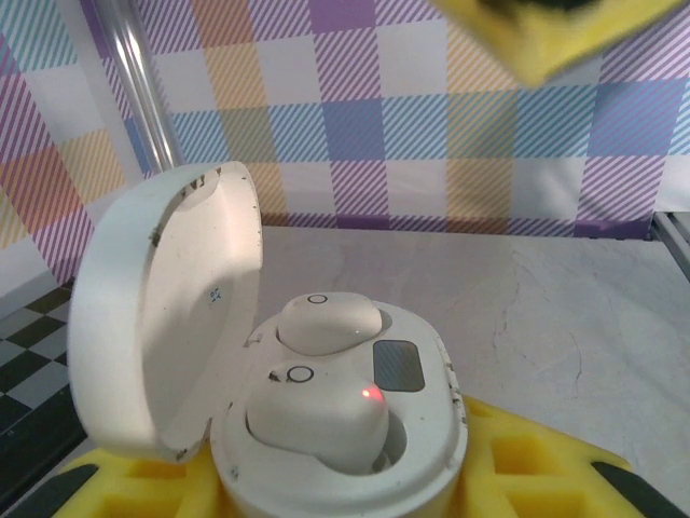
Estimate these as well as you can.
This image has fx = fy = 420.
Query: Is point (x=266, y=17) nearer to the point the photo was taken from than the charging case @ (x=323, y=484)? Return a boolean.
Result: False
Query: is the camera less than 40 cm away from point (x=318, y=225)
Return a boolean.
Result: False
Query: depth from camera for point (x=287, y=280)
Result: Approximately 51.0 cm.
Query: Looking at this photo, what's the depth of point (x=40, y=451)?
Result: Approximately 31.0 cm.
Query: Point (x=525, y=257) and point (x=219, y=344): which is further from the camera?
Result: Point (x=525, y=257).
